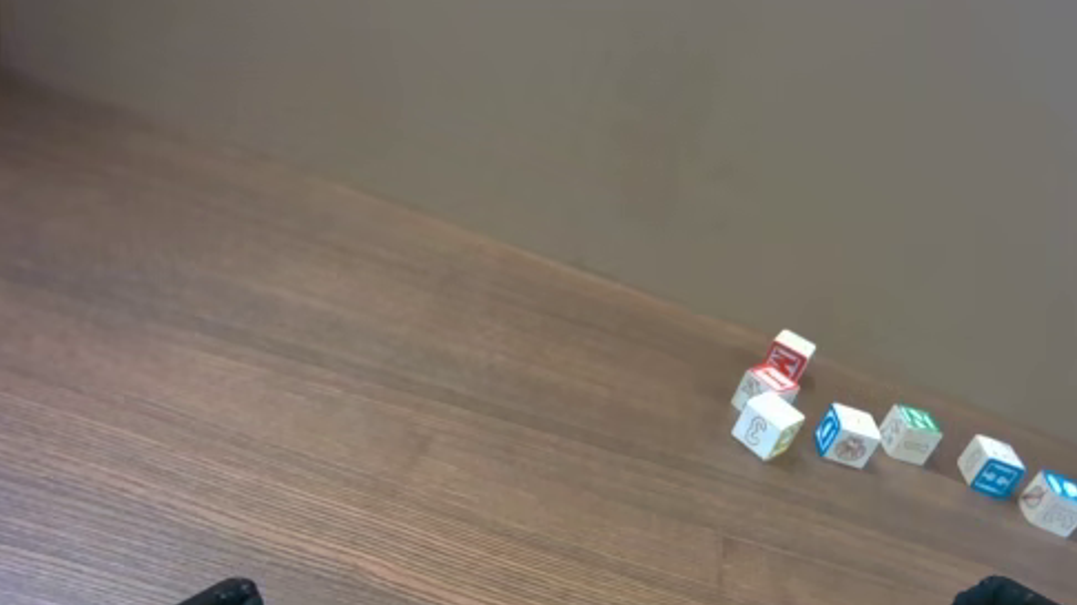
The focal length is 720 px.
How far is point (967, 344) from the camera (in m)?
0.631
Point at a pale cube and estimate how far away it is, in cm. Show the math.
Location: (849, 437)
Edge pixels: (819, 426), (876, 445)
Apparent span = sqrt((876 - 819)^2 + (445 - 426)^2) = 60 px
Physical span ≈ 3.9 cm
Distance = focal length * physical span / apparent span = 720 * 3.9 / 60 = 46.8 cm
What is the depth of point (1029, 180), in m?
0.558
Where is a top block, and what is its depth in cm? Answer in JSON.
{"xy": [790, 351], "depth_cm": 55.8}
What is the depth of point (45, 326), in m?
0.342
